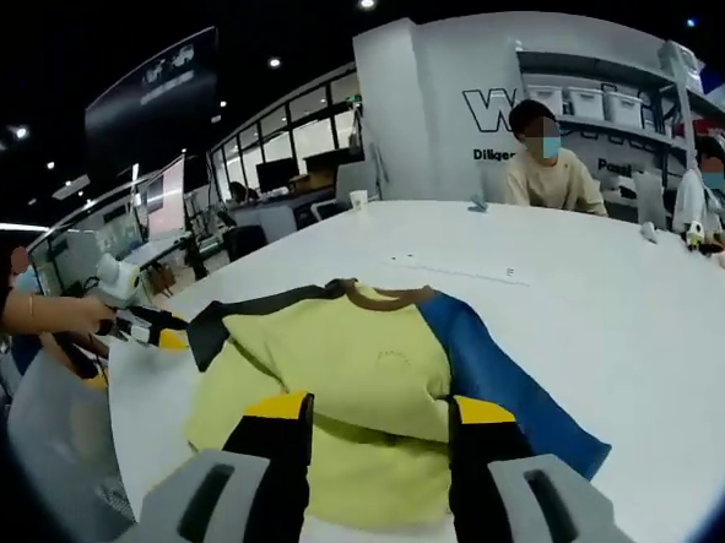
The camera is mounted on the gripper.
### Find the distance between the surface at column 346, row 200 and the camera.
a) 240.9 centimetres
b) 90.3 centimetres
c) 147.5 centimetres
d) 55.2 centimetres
a) 240.9 centimetres

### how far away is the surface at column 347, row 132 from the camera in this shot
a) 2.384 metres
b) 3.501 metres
b) 3.501 metres

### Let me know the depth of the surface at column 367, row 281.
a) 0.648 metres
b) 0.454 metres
b) 0.454 metres

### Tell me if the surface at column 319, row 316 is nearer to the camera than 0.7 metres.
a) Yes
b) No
a) Yes

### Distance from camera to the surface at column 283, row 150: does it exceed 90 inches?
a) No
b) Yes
b) Yes

